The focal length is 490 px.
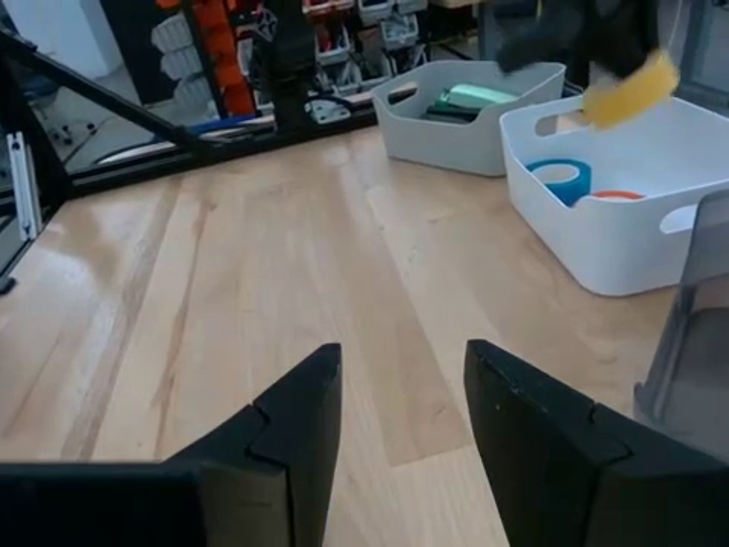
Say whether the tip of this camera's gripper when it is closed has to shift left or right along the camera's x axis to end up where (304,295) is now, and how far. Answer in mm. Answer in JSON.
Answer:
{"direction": "left", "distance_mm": 60}

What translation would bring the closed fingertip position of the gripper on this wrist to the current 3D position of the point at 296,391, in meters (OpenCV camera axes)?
(-0.019, 0.000, -0.031)

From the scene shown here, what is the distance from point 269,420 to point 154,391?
1.073 feet

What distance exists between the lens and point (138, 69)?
369.8 cm

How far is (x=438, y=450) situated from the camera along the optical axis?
276mm

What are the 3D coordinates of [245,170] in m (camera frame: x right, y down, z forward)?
(-0.169, -0.144, 0.687)

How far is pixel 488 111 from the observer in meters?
0.48

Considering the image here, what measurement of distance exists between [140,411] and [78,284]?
0.766 ft

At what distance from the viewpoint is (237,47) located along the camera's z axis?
2.55m

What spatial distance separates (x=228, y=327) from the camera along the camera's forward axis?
40.2 cm

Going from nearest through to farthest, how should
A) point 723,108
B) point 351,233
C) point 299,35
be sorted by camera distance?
point 351,233, point 299,35, point 723,108

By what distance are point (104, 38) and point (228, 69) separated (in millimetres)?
2366

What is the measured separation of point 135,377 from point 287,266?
0.534 ft

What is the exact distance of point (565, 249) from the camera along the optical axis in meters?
0.37

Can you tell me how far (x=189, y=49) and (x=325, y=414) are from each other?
9.724 ft

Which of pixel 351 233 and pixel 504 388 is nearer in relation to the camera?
pixel 504 388

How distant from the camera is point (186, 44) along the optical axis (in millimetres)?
2589

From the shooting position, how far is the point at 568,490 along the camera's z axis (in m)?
0.06

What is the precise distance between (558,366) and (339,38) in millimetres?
2247

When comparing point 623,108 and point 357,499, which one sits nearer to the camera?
point 357,499

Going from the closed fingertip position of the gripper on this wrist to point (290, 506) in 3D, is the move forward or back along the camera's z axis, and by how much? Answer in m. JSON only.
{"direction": "back", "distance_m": 0.051}

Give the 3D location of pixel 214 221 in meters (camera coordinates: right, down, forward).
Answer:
(-0.177, -0.061, 0.573)

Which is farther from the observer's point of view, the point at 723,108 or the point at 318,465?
the point at 723,108

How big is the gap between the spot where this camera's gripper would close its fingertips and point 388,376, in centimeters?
22.5

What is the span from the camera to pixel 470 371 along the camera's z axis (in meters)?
0.10

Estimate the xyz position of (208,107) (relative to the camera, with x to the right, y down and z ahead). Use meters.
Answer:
(-0.908, -0.966, 2.824)

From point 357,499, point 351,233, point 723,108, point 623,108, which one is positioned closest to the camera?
point 357,499
